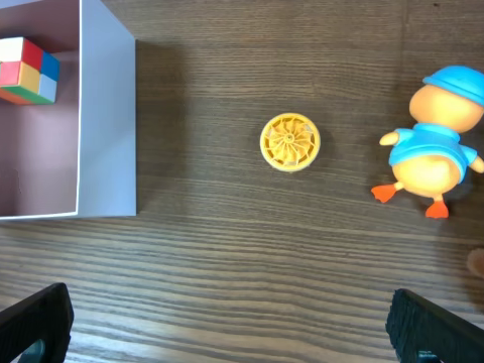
Query: If fog creeps into the image from the bottom edge, which of the blue hat or the duck is swallowed first?
Result: The duck.
Query: Swiping the yellow disc toward the gripper: right or left, from the camera's view?
Result: Left.
Query: Which direction, left or right as seen in the image, should the duck be nudged to get it closer to the yellow disc?
Result: Left.
Query: Would shoving the duck rightward bring it closer to the middle of the picture?
Result: No.
Query: Tearing strips off a print of this image starting at its bottom, which of the yellow disc or the blue hat is torn away first?
Result: The yellow disc.
Query: Which direction in the picture, right or left, would the blue hat travel if it were pushed directly away from the gripper?
Result: Right.
